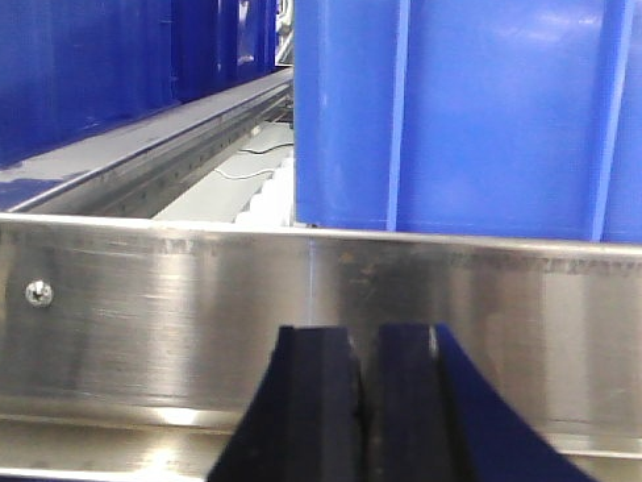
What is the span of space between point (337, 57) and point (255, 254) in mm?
74

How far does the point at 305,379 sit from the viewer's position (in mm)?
98

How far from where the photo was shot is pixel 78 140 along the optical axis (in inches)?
16.05

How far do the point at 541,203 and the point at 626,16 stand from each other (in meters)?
0.068

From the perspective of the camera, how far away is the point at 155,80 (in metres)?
0.564

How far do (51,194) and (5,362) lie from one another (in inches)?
3.29

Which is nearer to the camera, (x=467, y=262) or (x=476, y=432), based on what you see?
(x=476, y=432)

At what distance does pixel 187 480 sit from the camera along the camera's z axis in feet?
0.765

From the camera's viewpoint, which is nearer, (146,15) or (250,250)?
(250,250)

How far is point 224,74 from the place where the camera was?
746 millimetres

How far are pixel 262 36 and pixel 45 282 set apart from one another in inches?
30.18

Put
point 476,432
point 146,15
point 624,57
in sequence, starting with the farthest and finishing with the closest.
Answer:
point 146,15, point 624,57, point 476,432

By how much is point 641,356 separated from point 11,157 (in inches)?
12.05

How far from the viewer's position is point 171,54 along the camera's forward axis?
23.84 inches

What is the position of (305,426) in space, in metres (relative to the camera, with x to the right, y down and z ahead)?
(-0.002, 0.024, 0.088)

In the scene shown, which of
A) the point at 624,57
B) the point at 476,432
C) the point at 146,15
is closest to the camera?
the point at 476,432

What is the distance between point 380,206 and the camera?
0.233m

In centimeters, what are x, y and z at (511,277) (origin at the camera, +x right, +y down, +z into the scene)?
(6.5, 1.2, 22.2)

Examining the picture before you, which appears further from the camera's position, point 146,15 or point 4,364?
point 146,15

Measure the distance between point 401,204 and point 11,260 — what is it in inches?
5.38

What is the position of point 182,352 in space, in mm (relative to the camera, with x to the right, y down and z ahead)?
(-48, 38, 233)

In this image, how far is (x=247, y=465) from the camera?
8.1 centimetres

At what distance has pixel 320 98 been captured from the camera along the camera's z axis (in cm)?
22.7
